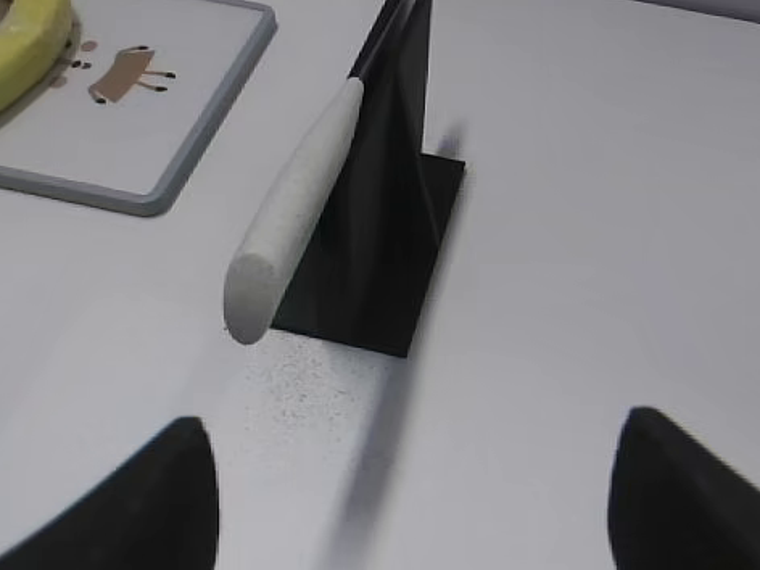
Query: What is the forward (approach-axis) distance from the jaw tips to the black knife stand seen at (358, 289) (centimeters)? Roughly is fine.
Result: Still 27cm.
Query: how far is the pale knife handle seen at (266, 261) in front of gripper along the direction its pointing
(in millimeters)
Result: Looks like 139mm.
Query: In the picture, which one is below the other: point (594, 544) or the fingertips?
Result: In the picture, point (594, 544) is below the fingertips.
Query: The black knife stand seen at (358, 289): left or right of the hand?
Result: Easy: left.
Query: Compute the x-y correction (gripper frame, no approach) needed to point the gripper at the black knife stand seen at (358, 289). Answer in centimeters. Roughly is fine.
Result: It's 3cm left and 8cm down in the gripper's frame.
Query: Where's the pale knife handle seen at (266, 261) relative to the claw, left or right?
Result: I'd say left.
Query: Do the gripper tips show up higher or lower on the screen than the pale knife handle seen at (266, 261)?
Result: The gripper tips are lower in the image.
